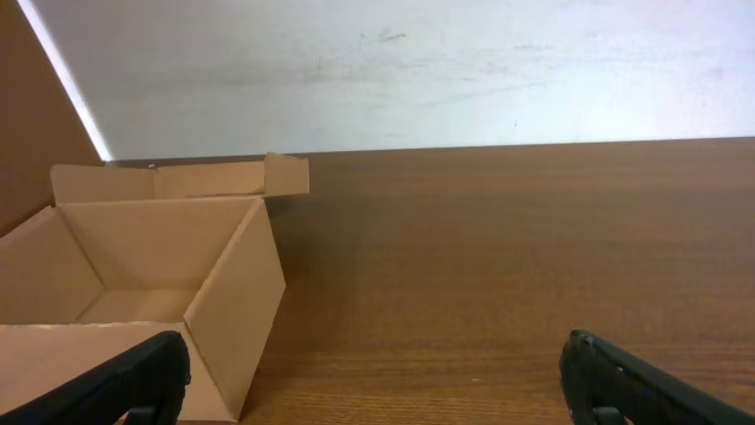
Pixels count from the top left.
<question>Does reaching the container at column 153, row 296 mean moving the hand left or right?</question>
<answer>left</answer>
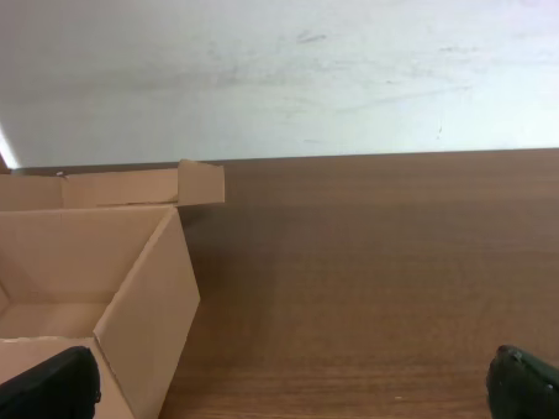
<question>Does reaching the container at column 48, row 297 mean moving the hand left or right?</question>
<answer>left</answer>
